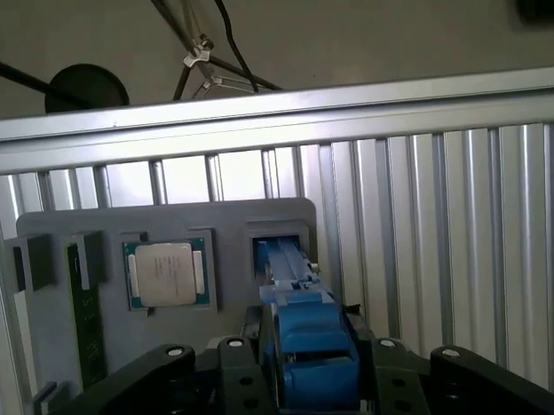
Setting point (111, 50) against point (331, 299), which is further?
point (111, 50)

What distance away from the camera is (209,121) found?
0.797 ft

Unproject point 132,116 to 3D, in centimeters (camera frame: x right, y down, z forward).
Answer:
(-10.0, -6.3, 24.1)

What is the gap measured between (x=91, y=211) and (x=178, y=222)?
0.061 m

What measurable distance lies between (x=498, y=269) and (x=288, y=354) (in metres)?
0.219

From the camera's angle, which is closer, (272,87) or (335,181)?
(335,181)

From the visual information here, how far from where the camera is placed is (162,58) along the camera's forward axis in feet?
3.433

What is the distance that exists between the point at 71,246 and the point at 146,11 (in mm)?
1053

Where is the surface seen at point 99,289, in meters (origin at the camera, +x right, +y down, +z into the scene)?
(-0.125, 0.058, 0.242)

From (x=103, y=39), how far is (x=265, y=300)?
1.178m

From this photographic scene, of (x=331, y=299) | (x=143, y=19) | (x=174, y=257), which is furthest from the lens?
(x=143, y=19)

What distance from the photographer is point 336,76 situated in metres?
1.051

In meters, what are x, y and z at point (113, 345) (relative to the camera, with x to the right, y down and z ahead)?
(-0.118, 0.099, 0.246)

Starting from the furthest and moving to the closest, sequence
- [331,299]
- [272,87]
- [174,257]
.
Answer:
[272,87] → [174,257] → [331,299]

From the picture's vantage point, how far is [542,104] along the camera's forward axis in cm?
24.6

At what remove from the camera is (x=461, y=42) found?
104.9 cm

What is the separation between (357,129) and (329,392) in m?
0.187

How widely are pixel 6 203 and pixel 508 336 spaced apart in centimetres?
38.0

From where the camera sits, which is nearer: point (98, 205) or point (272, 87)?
point (98, 205)

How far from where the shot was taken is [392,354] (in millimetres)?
101

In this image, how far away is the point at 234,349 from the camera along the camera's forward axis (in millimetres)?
100

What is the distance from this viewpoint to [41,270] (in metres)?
0.228

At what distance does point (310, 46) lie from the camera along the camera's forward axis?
1043 millimetres
